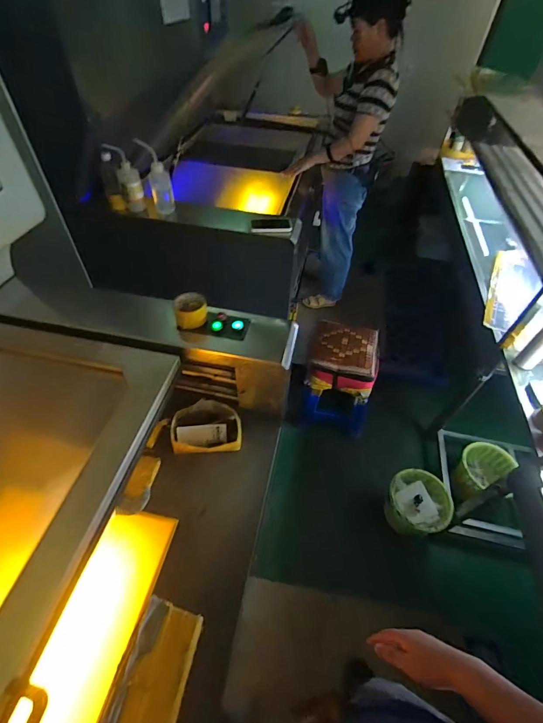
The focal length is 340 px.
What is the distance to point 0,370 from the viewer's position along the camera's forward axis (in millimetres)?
883

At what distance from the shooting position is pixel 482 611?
1.352 m

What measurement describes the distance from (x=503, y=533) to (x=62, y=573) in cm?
148.7

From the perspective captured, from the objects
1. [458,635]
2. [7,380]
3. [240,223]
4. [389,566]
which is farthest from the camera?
[240,223]

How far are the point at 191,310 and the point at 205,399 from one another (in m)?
0.289

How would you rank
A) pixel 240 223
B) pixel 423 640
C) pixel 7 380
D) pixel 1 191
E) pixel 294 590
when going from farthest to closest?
pixel 240 223
pixel 294 590
pixel 7 380
pixel 1 191
pixel 423 640

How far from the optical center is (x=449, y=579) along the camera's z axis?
147.0 cm

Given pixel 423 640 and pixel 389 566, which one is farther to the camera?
pixel 389 566

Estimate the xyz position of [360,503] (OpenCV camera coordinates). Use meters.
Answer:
(0.486, 0.780, 1.860)

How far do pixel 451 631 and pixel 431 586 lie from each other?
0.161 meters

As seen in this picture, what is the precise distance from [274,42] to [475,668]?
8.175 feet

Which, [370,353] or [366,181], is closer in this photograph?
[370,353]

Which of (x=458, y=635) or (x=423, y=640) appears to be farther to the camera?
(x=458, y=635)

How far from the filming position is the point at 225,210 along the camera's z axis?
2.048 metres

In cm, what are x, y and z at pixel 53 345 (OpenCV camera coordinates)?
(-59.3, -4.3, 92.6)

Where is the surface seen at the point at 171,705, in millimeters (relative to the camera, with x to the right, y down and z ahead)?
(-188, 648, 639)

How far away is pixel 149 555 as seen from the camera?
30.72 inches

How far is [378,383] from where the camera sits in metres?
2.524

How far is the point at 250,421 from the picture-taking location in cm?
102.9

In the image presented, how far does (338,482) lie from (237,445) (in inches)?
48.30

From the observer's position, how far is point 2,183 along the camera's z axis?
2.354 feet

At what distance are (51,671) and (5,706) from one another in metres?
0.171

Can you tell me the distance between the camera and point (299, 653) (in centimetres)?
115.7
